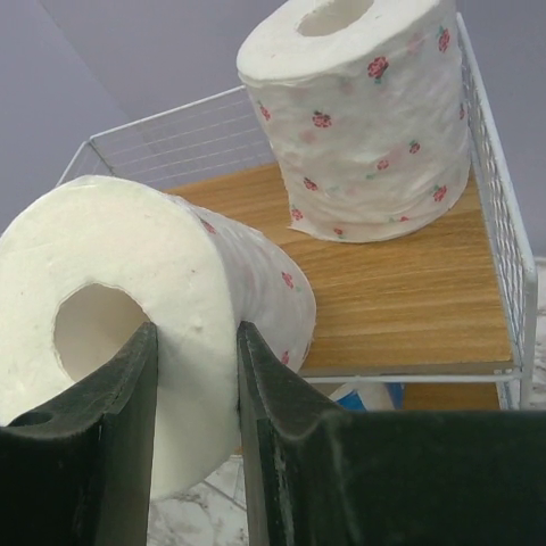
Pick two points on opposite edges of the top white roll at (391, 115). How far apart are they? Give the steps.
Physical size ≈ 10.5 cm
Opposite edges: (261, 127), (464, 109)
Size in the image = sqrt((464 - 261)^2 + (127 - 109)^2) = 204 px
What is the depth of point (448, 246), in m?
0.243
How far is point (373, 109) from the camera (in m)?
0.204
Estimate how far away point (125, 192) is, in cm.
14.0
